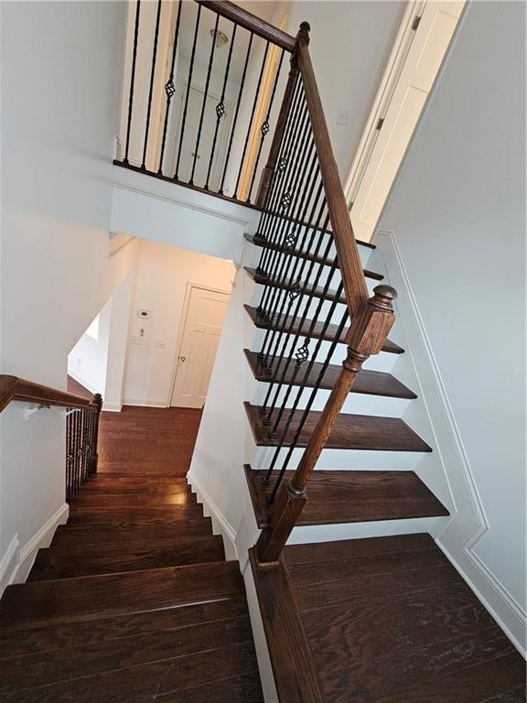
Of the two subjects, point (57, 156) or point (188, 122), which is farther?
point (188, 122)

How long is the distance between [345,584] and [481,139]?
2196 mm

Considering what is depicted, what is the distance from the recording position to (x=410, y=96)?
7.59 ft

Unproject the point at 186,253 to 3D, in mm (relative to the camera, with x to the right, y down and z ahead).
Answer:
(-1064, -1353, 4082)

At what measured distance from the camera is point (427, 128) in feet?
5.97

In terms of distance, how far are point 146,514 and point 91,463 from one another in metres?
1.17

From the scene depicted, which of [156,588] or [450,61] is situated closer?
[156,588]

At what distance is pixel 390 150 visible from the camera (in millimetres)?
2494

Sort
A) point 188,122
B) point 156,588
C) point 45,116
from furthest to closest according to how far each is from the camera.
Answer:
point 188,122
point 156,588
point 45,116

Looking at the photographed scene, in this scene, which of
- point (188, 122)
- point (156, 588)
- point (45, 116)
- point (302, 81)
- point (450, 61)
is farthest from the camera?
point (188, 122)

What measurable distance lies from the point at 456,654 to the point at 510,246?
1647 mm

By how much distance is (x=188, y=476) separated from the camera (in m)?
2.94

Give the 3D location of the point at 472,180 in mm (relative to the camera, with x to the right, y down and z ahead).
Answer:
(1101, -899, 1562)

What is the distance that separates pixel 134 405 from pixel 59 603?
3.90m

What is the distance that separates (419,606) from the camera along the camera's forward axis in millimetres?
1169

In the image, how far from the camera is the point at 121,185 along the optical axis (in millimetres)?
1800

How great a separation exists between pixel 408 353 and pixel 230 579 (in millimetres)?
1470

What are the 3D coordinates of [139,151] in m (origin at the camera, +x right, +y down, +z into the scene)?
(-1.32, -2.12, 3.15)

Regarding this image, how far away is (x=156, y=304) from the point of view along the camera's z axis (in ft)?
13.8

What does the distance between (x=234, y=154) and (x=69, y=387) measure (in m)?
4.57

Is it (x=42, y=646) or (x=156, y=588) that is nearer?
(x=42, y=646)

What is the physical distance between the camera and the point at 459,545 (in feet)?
4.43

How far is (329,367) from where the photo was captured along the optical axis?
1.64 metres
